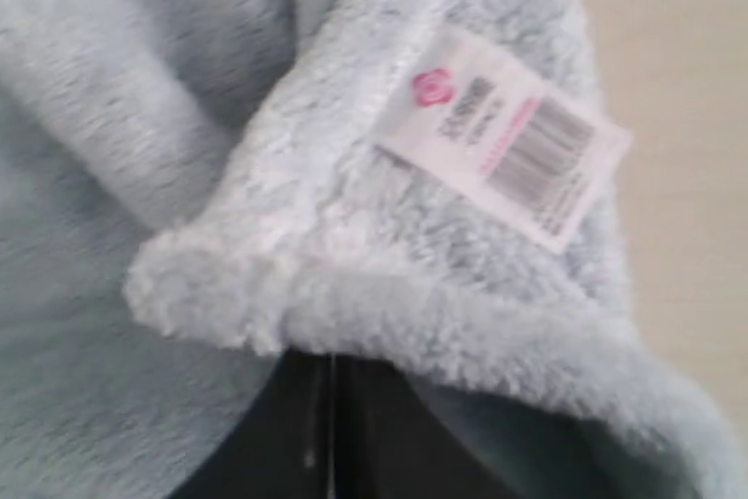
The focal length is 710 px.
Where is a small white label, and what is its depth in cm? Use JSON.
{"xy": [507, 136], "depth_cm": 14.2}
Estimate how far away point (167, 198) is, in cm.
14.9
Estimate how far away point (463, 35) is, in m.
0.147
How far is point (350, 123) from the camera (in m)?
0.138
